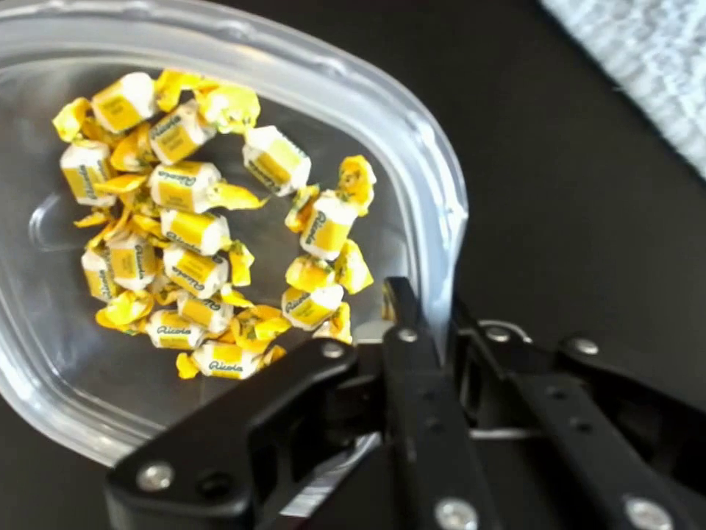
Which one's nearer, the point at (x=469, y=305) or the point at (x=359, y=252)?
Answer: The closer one is the point at (x=359, y=252).
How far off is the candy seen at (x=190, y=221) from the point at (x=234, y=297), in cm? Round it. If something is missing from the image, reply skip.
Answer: Looks like 4 cm.
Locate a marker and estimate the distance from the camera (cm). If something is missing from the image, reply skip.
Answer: skip
